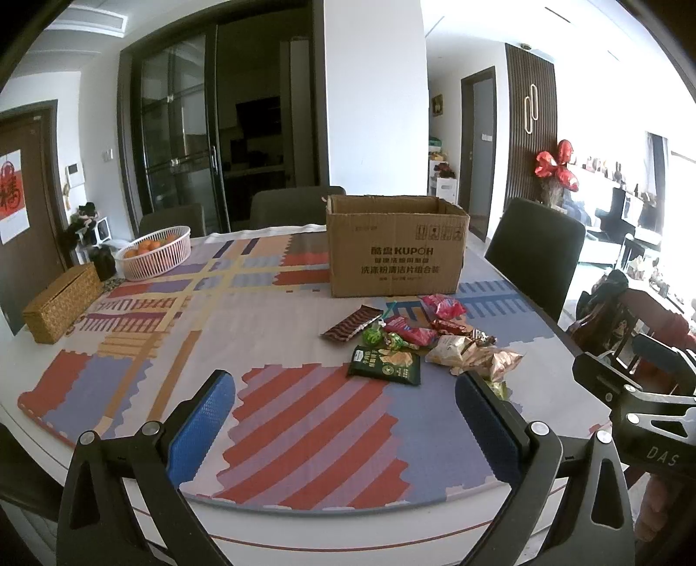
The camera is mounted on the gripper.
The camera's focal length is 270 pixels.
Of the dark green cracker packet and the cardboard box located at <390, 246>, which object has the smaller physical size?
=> The dark green cracker packet.
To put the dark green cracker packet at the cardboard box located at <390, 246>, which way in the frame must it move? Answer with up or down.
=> Up.
